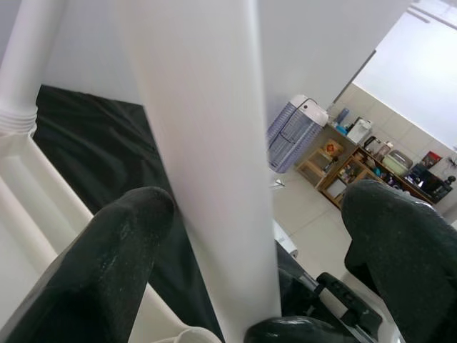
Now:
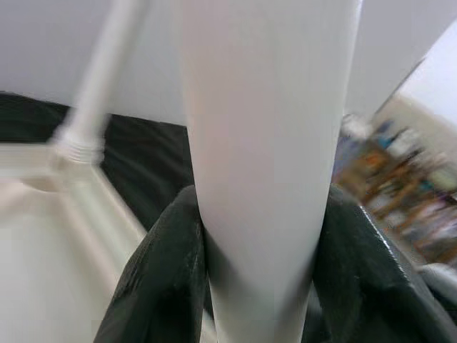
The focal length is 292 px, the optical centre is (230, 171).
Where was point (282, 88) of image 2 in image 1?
out of view
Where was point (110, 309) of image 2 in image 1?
on the gripper
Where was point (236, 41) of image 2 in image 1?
out of view
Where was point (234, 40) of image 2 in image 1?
out of view
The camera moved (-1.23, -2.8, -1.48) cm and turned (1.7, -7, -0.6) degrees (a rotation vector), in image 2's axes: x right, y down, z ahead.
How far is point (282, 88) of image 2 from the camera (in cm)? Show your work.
Same point in image 1: out of view, so can't triangulate
Estimated depth ≈ 5.6 cm
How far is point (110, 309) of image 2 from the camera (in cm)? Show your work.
Same point in image 1: it moves with the camera, so can't triangulate
Estimated depth ≈ 5.9 cm
